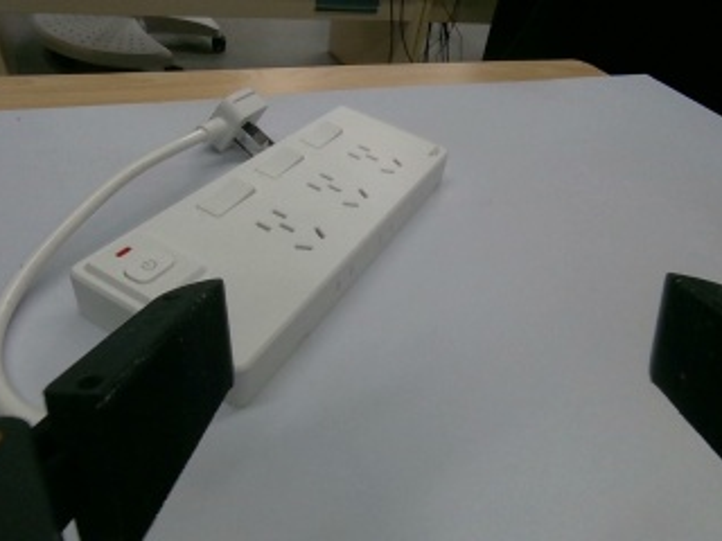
The 3D distance between the surface at (497, 52) and the surface at (217, 260) comes to 148.7 centimeters.
Seen from the camera, the surface at (186, 161) lies at a depth of 31.0 centimeters.
The distance separating the surface at (414, 375) and the surface at (86, 375) is roughly 16.7 centimeters.
A straight line from the surface at (197, 497) to the surface at (186, 161) would be 20.9 centimeters long.
The camera's distance to the surface at (497, 52) is greater than its distance to the surface at (86, 375) by 139.6 centimeters.
Of the surface at (217, 260) and the surface at (197, 497), nearest the camera position is the surface at (197, 497).
Looking through the camera, the surface at (414, 375) is about 21.9 centimeters away.
